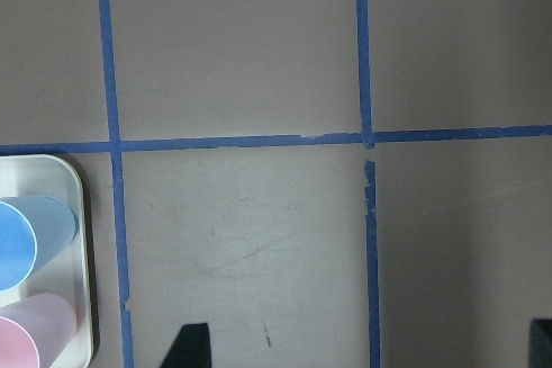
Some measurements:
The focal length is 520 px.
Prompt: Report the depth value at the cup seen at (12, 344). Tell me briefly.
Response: Looks like 0.462m.

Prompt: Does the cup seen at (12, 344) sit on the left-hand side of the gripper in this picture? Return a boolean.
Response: True

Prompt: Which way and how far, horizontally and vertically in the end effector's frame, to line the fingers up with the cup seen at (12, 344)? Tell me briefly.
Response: Move 0.294m left and 0.154m down.

